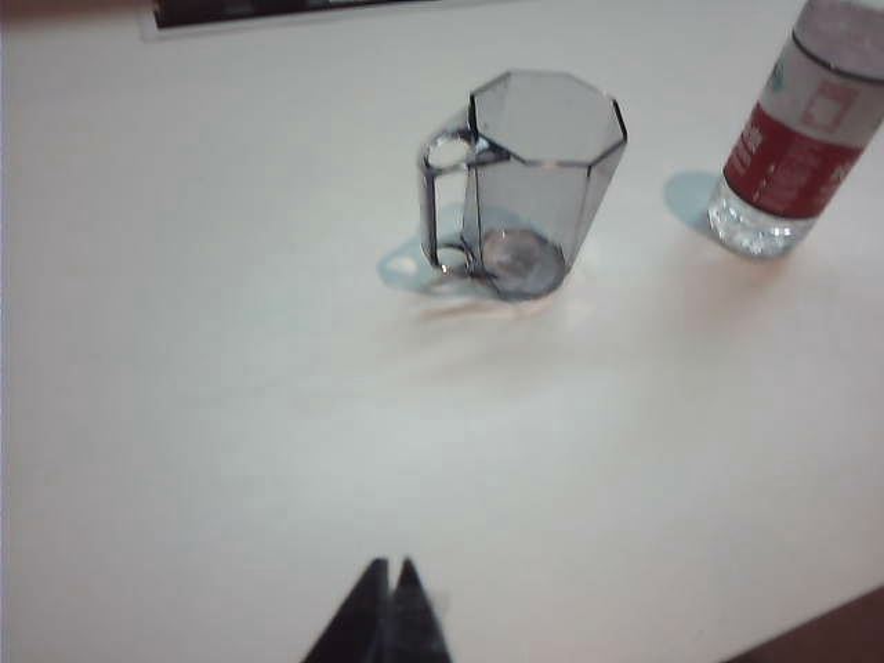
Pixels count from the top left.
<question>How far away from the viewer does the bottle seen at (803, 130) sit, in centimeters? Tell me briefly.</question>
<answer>The bottle seen at (803, 130) is at a depth of 34.5cm.</answer>
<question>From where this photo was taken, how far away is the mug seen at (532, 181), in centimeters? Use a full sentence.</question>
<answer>In camera coordinates, the mug seen at (532, 181) has a depth of 30.4cm.</answer>
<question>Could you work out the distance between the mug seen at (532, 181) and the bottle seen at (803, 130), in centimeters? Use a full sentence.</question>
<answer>In the real scene, the mug seen at (532, 181) and the bottle seen at (803, 130) are separated by 16.3cm, point to point.</answer>
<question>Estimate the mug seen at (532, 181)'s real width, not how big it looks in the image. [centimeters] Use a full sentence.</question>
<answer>The span of the mug seen at (532, 181) from edge to edge is 9.7cm.</answer>
